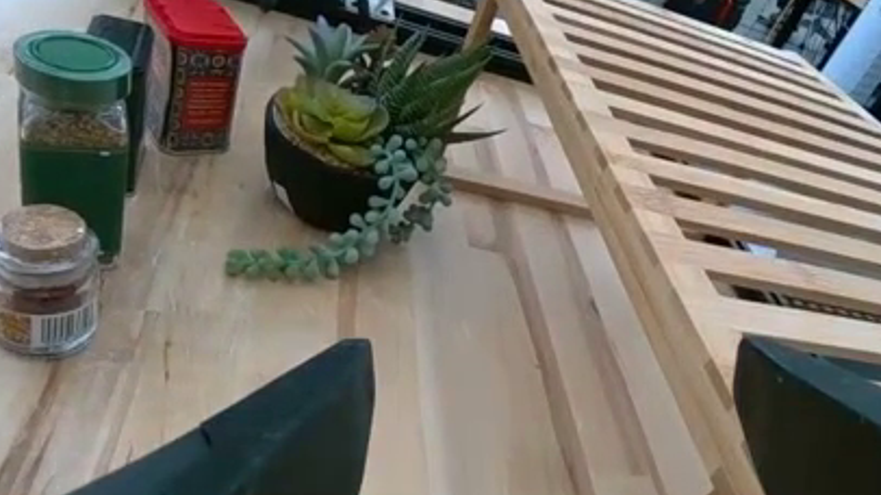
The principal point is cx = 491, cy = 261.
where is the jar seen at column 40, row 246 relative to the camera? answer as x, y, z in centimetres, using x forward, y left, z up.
(27.3, 17.5, 0.3)
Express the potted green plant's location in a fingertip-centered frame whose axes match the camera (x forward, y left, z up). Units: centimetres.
(29.7, 8.0, 9.8)
